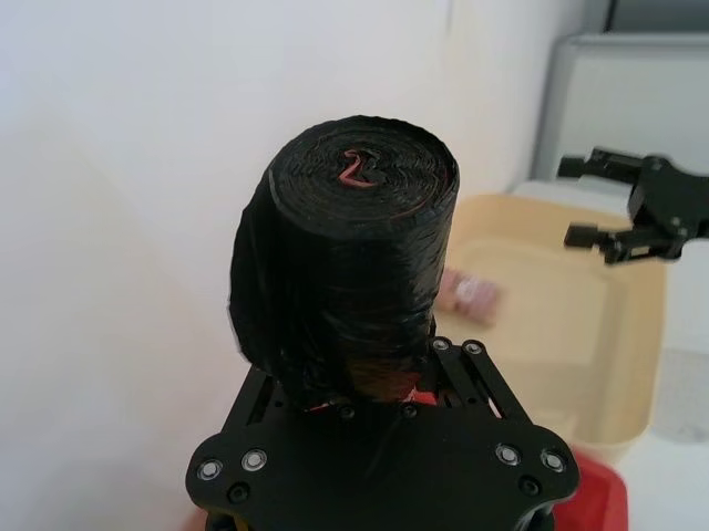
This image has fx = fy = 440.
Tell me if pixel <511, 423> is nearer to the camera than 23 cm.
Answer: yes
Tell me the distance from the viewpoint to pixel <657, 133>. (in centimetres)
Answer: The image puts pixel <657, 133> at a depth of 113.0 cm.
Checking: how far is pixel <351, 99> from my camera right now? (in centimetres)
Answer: In camera coordinates, pixel <351, 99> has a depth of 40.2 cm.
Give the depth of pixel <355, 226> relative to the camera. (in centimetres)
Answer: Measured from the camera, pixel <355, 226> is 8.7 cm away.
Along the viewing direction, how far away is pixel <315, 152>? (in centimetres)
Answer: The depth of pixel <315, 152> is 10.4 cm.
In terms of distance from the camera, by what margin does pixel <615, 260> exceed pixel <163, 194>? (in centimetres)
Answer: Relative to pixel <163, 194>, pixel <615, 260> is further back by 4.8 cm.
